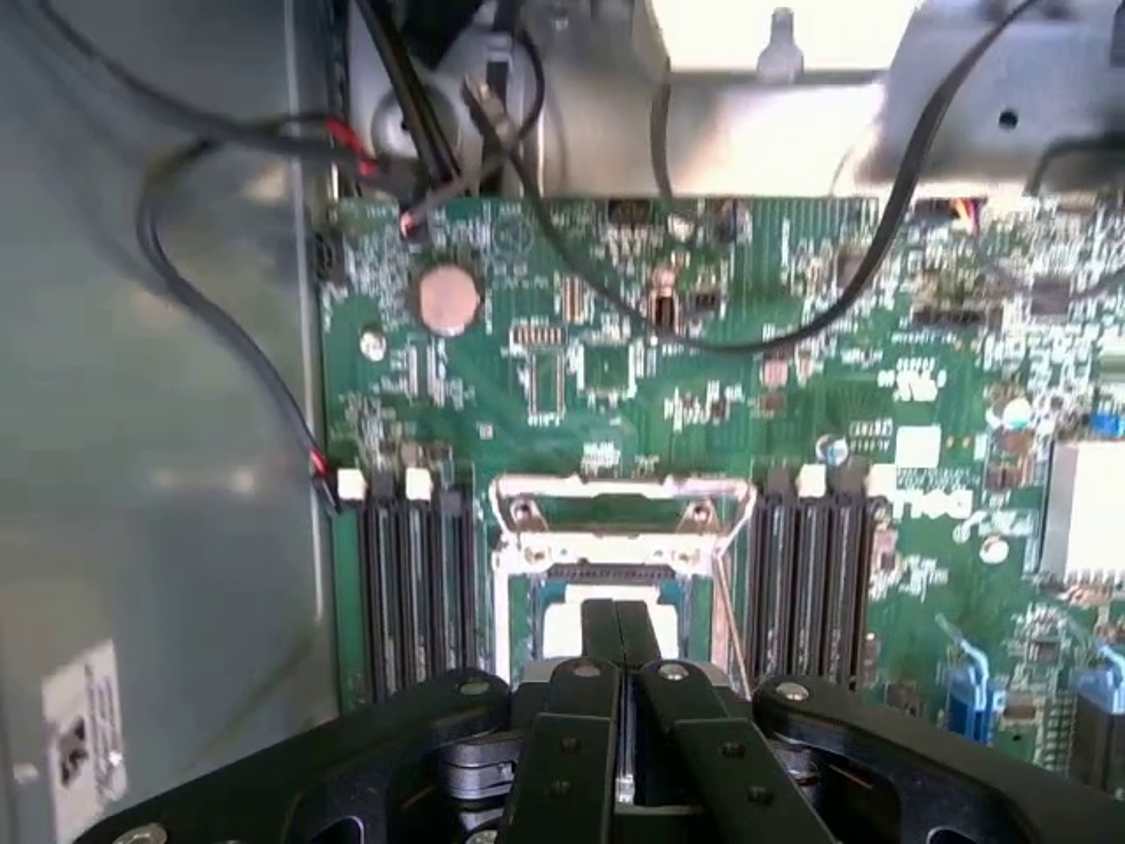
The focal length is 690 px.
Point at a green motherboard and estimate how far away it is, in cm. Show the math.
Location: (505, 412)
Edges: (368, 483), (1111, 483)
Size in pixels = 1111 - 368 = 743 px
Real size ≈ 22.1 cm
Distance from the camera = focal length · real size / size in pixels = 690 · 22.1 / 743 = 20.5 cm
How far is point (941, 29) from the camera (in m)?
0.207
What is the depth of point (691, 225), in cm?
20.6
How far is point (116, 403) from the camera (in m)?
0.126
